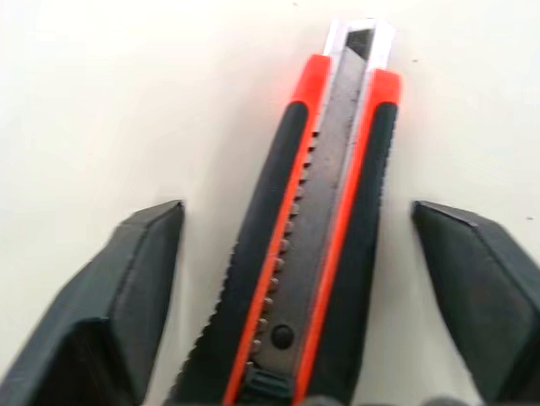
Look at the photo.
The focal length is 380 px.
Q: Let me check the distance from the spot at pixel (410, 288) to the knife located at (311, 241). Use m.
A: Approximately 0.03 meters
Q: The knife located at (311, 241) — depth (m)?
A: Approximately 0.09 meters
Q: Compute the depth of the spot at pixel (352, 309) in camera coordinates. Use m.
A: Approximately 0.08 meters
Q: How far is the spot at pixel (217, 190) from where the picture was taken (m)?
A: Approximately 0.10 meters
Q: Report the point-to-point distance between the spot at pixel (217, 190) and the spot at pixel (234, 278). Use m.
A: Approximately 0.03 meters
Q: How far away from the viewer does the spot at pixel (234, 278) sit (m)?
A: Approximately 0.08 meters
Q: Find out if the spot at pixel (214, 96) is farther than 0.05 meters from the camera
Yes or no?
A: Yes
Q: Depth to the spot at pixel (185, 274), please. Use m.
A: Approximately 0.09 meters
